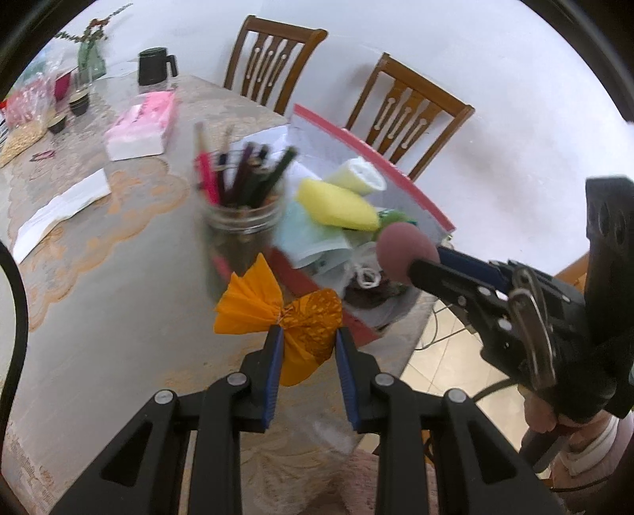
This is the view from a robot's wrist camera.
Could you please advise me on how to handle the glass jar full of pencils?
Hold the jar gently around its body and keep it upright, so that the glass doesn't break and the pencils don't spill.

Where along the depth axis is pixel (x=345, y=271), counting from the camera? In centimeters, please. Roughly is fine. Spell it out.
Twenty-one centimetres.

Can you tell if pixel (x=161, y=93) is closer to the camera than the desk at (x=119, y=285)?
Nope.

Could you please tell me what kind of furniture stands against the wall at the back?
Wooden chairs with slatted backs stand by the white wall.

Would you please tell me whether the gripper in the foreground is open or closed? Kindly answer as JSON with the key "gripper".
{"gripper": "open"}

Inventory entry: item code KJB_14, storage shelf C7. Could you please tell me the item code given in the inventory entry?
The item code is KJB_14.

